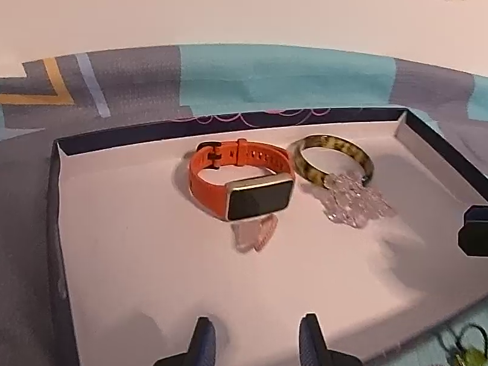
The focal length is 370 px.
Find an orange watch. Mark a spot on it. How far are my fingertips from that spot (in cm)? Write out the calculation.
Where the fingertips would meet: pixel (255, 329), depth ≈ 13.1 cm
Orange watch: pixel (247, 199), depth ≈ 20.8 cm
Ahead = object depth − fingertip depth = 20.8 − 13.1 = 7.7 cm
Right of the fingertips ≈ -0.5 cm
Down from the fingertips ≈ -5.4 cm
Total distance = √(ahead² + right² + down²) = √(7.7² + (-0.5)² + (-5.4)²) = 9.4 cm
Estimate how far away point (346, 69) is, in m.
0.37
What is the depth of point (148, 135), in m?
0.23
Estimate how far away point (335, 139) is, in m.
0.29
